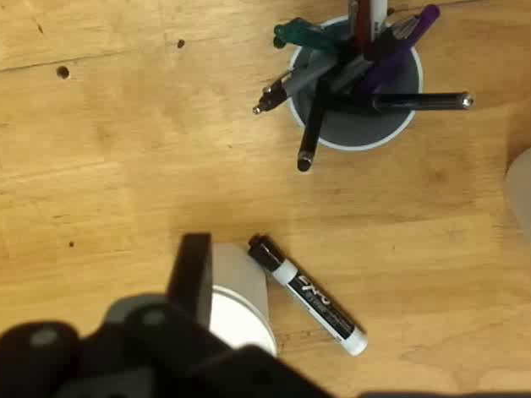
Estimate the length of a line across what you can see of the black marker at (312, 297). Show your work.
Actual size ≈ 12.3 cm
Endpoints: (251, 237), (364, 348)
Size in the image = sqrt((364 - 251)^2 + (348 - 237)^2) = 158 px
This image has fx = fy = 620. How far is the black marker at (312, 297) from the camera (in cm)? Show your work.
Distance = focal length * actual size / size in the image = 620 * 12.3 / 158 = 48.3 cm
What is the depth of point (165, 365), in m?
0.10
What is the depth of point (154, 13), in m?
0.44
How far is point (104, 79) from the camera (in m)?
0.45
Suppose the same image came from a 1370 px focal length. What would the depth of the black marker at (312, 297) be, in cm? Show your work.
Distance = focal length * actual size / size in the image = 1370 * 12.3 / 158 = 106.7 cm
